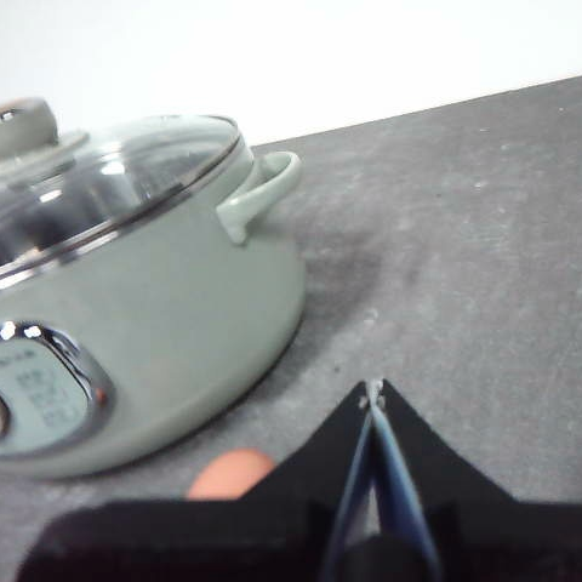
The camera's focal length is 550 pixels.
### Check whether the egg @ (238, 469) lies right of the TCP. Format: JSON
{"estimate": false}

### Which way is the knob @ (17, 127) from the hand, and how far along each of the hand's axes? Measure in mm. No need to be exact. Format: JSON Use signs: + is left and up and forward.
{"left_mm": 198, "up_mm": 46, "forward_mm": 203}

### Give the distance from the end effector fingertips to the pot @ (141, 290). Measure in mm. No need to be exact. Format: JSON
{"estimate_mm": 183}

